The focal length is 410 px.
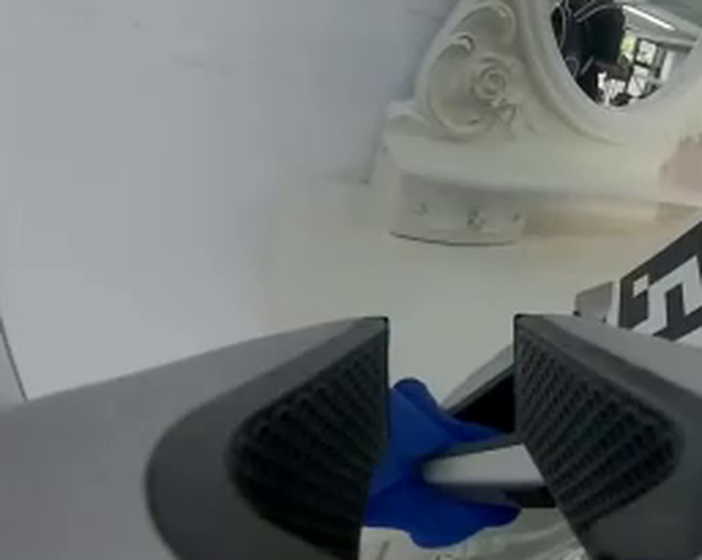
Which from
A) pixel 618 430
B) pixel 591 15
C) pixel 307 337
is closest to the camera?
pixel 618 430

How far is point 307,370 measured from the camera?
0.097m

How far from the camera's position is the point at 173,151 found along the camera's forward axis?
56.8 centimetres

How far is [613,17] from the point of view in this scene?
46.4 centimetres

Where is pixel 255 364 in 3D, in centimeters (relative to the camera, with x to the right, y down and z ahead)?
(-2.1, 1.9, 9.9)

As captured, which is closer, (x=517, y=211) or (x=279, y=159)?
(x=517, y=211)

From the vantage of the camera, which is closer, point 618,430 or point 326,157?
point 618,430

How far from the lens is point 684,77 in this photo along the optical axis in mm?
526

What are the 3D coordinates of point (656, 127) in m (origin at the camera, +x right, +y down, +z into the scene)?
(0.519, -0.228, 0.545)

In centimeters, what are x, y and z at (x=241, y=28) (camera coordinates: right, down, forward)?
(-15.9, -31.0, 47.6)

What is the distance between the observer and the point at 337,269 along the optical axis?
16.50 inches

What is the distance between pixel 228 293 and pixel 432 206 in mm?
400

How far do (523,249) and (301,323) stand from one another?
306 millimetres

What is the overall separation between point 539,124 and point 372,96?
0.832ft

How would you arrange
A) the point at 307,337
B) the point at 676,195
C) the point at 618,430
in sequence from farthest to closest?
1. the point at 676,195
2. the point at 307,337
3. the point at 618,430

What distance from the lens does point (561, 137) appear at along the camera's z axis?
0.550 metres

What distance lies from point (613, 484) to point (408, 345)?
0.881 feet

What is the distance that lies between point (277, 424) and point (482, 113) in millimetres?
525

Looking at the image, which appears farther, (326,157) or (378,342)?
(326,157)

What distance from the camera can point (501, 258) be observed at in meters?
0.483

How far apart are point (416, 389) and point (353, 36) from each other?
451 millimetres

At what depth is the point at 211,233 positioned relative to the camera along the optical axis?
646mm

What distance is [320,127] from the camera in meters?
0.562
